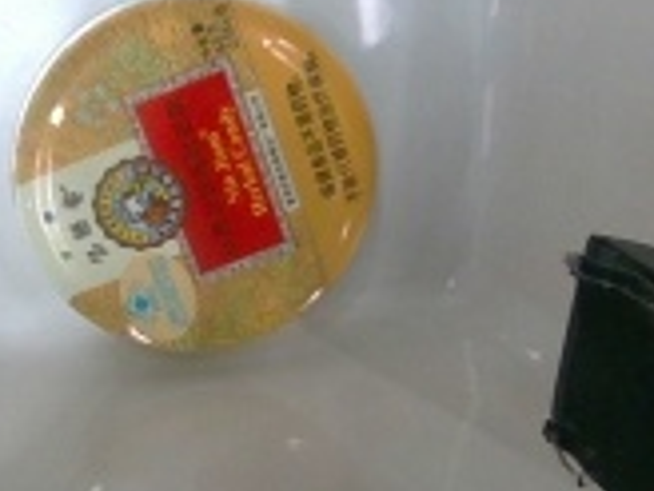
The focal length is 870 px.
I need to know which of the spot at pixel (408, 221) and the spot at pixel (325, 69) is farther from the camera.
The spot at pixel (408, 221)
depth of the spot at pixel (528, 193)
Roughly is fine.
22 cm
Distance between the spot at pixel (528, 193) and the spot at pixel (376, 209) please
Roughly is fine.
4 cm
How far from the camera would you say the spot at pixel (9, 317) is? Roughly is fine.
19 cm
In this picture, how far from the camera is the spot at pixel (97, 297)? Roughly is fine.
17 cm
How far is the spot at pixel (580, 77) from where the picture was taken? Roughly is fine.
21 cm
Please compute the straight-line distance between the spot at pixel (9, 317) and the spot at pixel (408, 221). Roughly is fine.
10 cm
